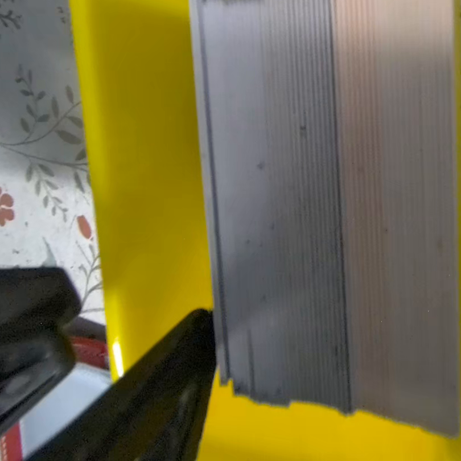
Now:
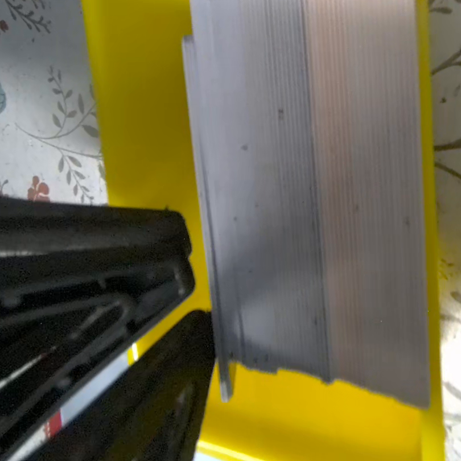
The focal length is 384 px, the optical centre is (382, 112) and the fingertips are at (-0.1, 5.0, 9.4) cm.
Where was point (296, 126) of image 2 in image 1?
[320, 144]
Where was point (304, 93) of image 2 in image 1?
[330, 110]
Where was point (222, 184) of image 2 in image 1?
[233, 204]
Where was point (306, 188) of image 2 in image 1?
[329, 210]
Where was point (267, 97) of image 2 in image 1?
[288, 113]
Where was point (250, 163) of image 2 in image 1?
[266, 182]
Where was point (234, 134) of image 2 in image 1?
[249, 151]
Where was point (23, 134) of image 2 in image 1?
out of view
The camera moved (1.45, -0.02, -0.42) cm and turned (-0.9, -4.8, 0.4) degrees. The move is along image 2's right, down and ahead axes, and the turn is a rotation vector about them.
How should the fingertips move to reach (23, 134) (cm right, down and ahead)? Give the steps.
Same point in image 1: out of view, so can't triangulate
Depth: about 18.6 cm
Right of the camera = (x - centre x) * depth / focal length = (23 - 382) * 18.6 / 384 = -17.4 cm
Down from the camera = (y - centre y) * depth / focal length = (134 - 112) * 18.6 / 384 = 1.1 cm
Offset = (right, down, depth) - fingertips = (-17.4, 1.1, 18.6) - (-0.1, 5.0, 9.4) = (-17.3, -3.9, 9.2) cm
Between the fingers? no
